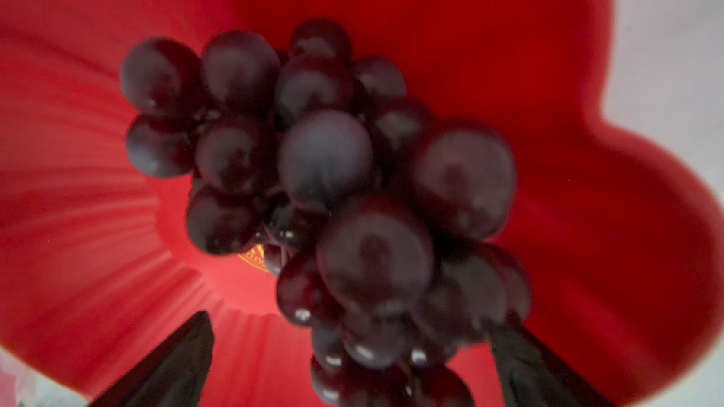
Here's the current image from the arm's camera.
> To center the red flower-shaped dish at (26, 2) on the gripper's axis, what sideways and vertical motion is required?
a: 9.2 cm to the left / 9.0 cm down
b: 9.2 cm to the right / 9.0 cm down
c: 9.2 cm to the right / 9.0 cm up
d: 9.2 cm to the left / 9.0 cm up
d
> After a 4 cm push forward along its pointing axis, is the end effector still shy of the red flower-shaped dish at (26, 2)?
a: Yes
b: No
b
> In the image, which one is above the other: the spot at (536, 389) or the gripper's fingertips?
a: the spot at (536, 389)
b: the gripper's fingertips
b
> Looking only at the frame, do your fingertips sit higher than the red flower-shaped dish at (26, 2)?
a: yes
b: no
b
